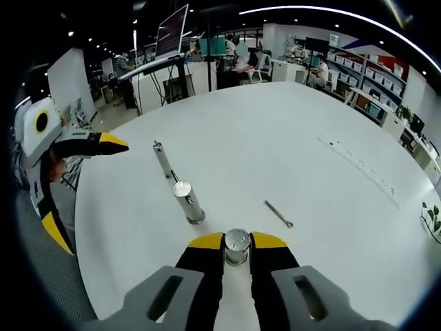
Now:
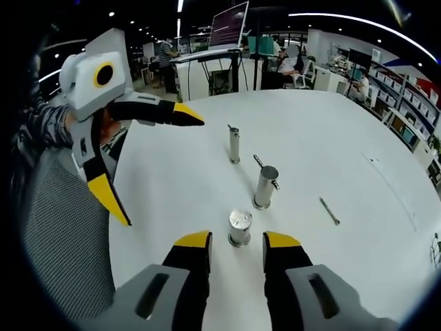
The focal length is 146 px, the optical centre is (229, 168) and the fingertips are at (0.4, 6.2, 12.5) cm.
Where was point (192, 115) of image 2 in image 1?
[116, 142]
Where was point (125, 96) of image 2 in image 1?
[62, 136]
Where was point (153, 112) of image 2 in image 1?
[85, 146]
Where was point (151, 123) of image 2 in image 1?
[87, 156]
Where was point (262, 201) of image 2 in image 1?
[193, 216]
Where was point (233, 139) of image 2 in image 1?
[159, 154]
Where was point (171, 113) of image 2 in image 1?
[98, 144]
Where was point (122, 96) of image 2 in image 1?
[60, 136]
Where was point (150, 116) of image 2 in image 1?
[84, 151]
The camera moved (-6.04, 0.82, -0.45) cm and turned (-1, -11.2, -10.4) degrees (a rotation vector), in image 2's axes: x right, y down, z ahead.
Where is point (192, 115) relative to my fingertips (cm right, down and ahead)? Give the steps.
Match in image 1: (116, 142)
Lens distortion: too large to triangulate
Depth by eye ≈ 18.1 cm
Right of the camera ≈ -4.9 cm
Down from the camera ≈ -7.1 cm
From the fingertips = (right, down, depth) − fingertips = (-4.9, -7.1, 18.1) − (0.4, 6.2, 12.5) = (-5.3, -13.3, 5.6) cm
Between the fingers? no
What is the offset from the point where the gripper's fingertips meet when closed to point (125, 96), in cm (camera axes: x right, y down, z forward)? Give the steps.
Match in image 1: (62, 136)
Lens distortion: too large to triangulate
Depth by eye ≈ 13.7 cm
Right of the camera ≈ -13.7 cm
Down from the camera ≈ -9.4 cm
From the fingertips = (right, down, depth) − fingertips = (-13.7, -9.4, 13.7) − (0.4, 6.2, 12.5) = (-14.1, -15.6, 1.2) cm
Between the fingers? no
